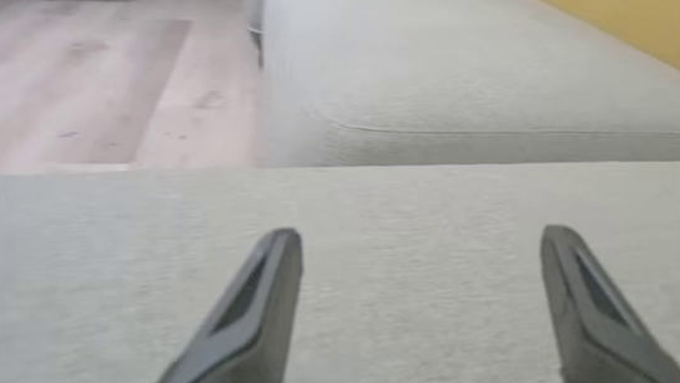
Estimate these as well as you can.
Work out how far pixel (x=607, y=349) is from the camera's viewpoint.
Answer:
7.4 cm
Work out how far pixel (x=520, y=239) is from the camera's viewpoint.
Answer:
30.7 cm
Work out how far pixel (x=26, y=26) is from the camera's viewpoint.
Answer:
205.0 cm
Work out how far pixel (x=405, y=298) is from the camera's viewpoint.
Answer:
26.2 cm
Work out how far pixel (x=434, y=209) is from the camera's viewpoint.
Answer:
34.1 cm
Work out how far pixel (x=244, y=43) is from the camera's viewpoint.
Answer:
206.0 cm
